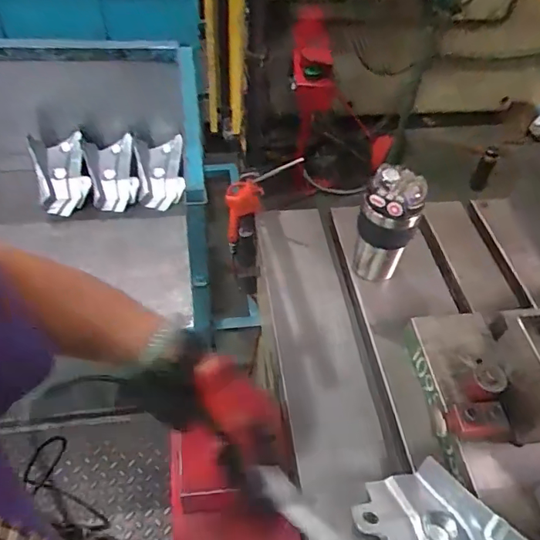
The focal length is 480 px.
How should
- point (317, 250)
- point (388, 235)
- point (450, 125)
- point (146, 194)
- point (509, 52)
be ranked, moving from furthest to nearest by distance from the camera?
point (450, 125)
point (509, 52)
point (146, 194)
point (317, 250)
point (388, 235)

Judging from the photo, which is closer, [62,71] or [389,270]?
[389,270]

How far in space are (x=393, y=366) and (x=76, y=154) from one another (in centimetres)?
98.0

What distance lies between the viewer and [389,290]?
0.833m

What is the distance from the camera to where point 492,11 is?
1.803 metres

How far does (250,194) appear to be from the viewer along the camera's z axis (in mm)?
816

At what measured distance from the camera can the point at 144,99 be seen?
1.305 metres

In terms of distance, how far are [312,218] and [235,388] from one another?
1.450ft

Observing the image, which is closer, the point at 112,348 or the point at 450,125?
the point at 112,348

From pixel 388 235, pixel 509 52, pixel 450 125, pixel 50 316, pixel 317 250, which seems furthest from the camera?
pixel 450 125

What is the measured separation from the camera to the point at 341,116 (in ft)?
7.243

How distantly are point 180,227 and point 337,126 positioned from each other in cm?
123.0

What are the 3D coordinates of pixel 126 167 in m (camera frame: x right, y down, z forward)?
(-0.371, -0.267, 1.243)

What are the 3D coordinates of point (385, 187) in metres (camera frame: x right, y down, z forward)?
(0.156, -0.111, 0.649)

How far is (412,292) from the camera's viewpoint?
2.697 feet

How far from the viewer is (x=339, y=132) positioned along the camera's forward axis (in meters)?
2.260

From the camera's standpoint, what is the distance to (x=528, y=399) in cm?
55.4

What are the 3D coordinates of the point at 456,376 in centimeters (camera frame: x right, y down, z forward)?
(24.4, 14.0, 62.7)

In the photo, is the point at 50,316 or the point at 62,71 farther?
the point at 62,71

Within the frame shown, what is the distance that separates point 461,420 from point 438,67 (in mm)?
2020

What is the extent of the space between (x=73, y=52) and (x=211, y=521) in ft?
3.366

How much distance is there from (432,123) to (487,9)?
625 mm

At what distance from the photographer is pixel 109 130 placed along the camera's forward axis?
147.5cm
